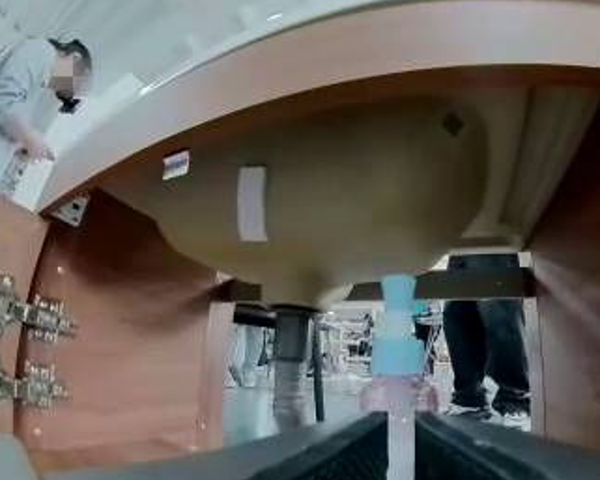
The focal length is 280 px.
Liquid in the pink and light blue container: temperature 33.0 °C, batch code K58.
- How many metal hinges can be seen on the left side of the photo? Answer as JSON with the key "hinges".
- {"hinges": 2}
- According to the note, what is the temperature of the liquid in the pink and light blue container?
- The liquid's temperature is 33.0 °C.
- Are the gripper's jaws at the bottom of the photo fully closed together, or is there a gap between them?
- Open, with a gap
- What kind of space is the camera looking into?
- A cabinet under a sink
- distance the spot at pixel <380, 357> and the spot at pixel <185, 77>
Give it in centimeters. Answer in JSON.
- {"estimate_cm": 22}
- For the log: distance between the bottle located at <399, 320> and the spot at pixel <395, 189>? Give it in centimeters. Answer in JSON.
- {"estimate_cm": 11}
